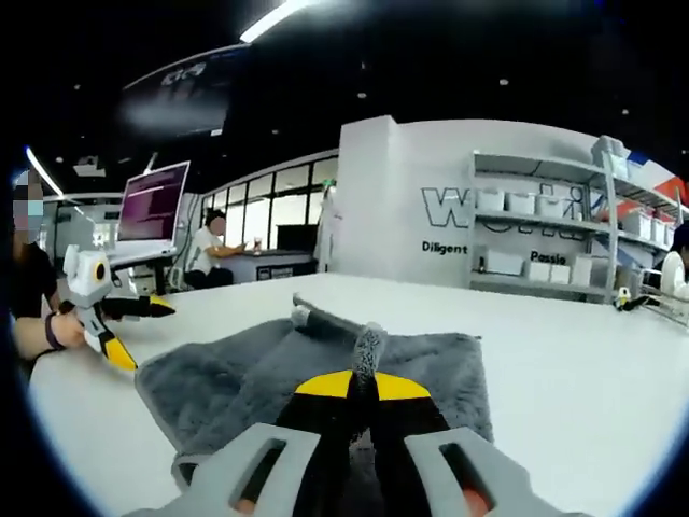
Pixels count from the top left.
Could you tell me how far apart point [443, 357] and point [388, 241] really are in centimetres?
around 236.5 centimetres
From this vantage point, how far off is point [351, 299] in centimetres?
around 62.5 centimetres
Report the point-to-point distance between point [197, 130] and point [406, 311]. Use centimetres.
around 72.4 centimetres
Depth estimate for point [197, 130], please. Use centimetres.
around 40.5 centimetres
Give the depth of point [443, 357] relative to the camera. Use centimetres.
around 28.0 centimetres
